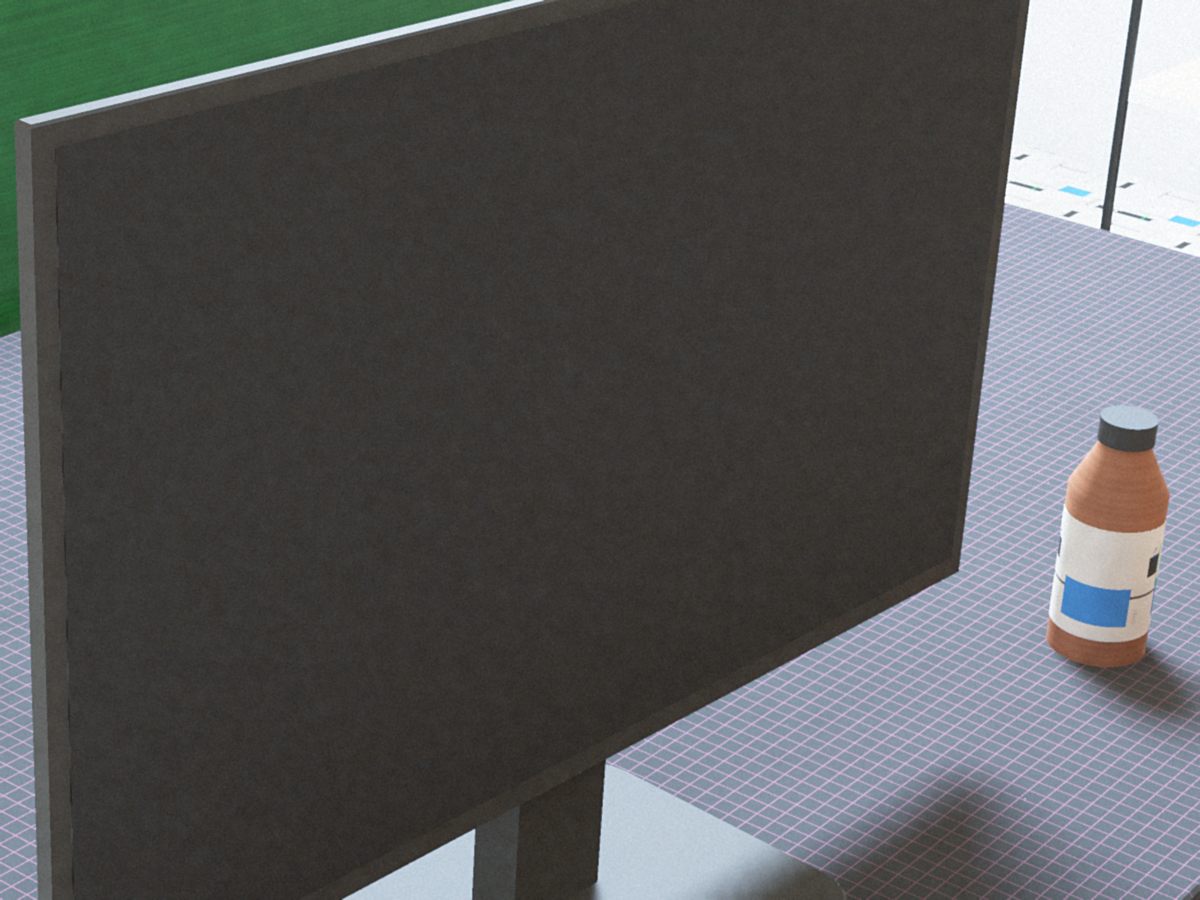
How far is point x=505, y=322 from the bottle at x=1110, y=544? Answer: 0.50m
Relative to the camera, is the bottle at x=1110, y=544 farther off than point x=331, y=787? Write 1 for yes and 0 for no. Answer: 1
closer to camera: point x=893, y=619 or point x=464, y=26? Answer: point x=464, y=26
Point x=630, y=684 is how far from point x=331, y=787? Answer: 0.18m
